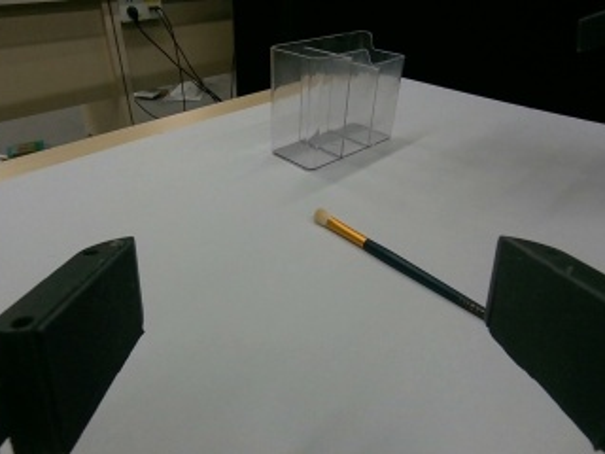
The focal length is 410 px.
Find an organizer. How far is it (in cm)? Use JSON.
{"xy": [335, 78], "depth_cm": 34.5}
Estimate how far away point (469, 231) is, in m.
0.305
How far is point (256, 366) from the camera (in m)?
0.205
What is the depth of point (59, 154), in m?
0.453
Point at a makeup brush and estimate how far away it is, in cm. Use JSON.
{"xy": [324, 220], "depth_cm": 30.7}
